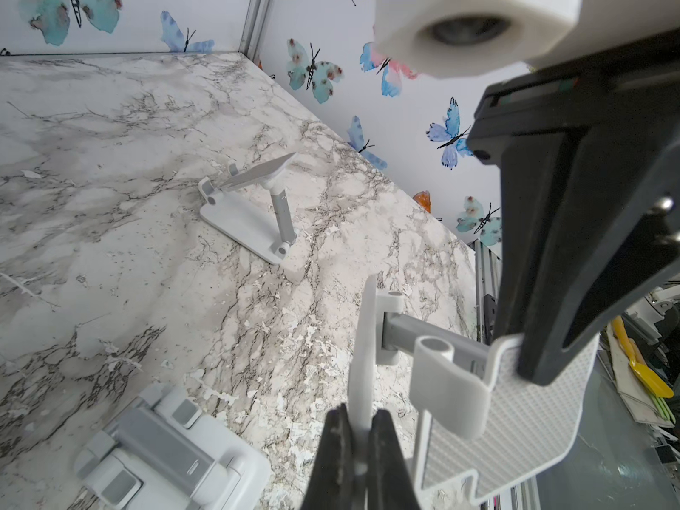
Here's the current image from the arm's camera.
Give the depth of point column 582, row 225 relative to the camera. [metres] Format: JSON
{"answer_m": 0.081}
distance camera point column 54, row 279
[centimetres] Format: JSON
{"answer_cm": 24.2}
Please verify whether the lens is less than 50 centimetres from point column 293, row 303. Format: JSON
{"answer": true}
